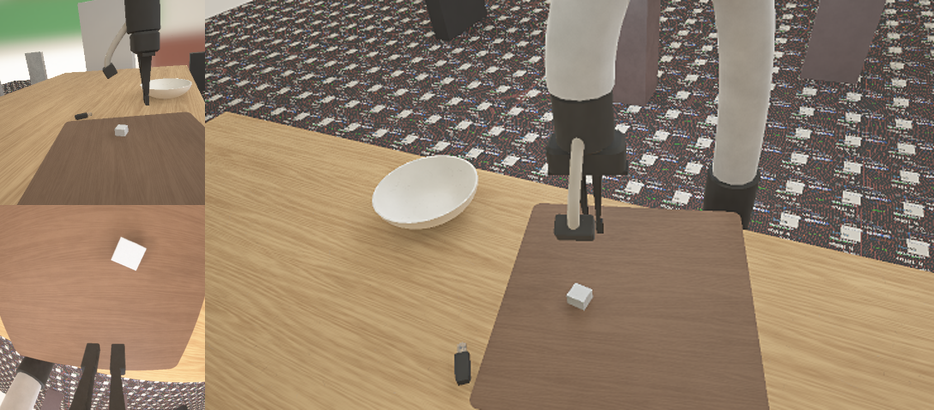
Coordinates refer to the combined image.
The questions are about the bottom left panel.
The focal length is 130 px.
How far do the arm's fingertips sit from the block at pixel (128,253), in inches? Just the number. 3.4
